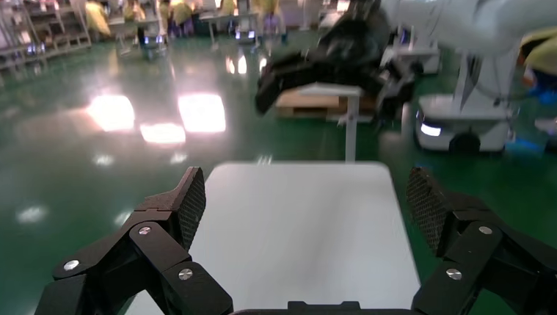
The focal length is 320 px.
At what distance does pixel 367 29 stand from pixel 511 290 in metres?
0.26

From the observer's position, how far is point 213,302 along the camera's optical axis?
0.257 feet

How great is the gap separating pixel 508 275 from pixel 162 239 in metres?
0.11

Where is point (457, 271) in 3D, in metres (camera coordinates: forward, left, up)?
(0.085, -0.048, -0.031)

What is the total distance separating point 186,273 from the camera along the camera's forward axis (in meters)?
0.09

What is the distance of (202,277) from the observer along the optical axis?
0.09 metres

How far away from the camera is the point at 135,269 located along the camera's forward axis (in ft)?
0.34

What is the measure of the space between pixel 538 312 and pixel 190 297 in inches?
4.01

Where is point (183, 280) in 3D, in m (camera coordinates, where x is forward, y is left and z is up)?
(0.085, 0.025, -0.033)

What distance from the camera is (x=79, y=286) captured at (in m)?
0.08

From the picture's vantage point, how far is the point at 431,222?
5.22 inches

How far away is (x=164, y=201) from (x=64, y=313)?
0.180ft

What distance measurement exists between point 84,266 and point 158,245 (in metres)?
0.02

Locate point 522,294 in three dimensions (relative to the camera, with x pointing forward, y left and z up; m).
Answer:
(0.097, -0.075, -0.042)

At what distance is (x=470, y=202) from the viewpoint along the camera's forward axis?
123mm

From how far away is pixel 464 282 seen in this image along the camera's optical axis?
81mm

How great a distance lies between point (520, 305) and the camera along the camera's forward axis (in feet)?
0.32
